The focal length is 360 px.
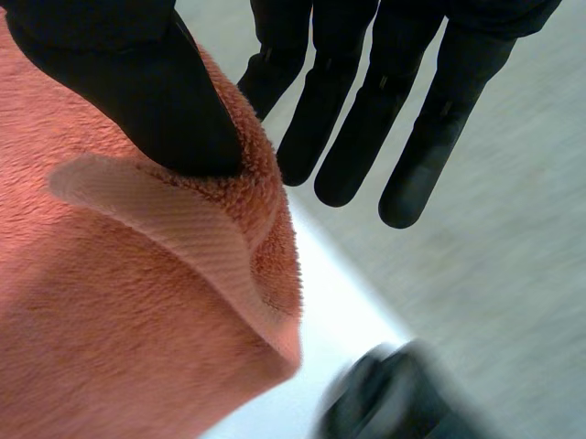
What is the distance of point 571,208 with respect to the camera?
485 millimetres

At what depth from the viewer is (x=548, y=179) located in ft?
1.607

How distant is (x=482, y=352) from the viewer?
0.559 meters

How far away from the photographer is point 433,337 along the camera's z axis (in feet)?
1.919

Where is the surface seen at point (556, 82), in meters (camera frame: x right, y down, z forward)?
(0.350, -0.176, 0.470)

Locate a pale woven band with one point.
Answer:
[182,239]

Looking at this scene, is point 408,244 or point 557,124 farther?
point 408,244

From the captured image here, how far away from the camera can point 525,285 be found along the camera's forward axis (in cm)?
52.2

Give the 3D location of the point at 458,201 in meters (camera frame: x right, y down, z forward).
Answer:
(0.253, -0.022, 0.541)

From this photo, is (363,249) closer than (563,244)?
No

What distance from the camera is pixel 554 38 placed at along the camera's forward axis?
1.521 feet

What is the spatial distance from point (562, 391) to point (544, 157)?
0.344m

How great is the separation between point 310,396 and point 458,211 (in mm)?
342

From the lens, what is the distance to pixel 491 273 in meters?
0.537

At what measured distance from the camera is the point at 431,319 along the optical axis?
58.2 centimetres

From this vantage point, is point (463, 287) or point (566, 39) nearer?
point (566, 39)

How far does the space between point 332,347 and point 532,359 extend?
0.307 metres

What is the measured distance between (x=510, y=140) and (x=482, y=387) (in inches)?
15.11
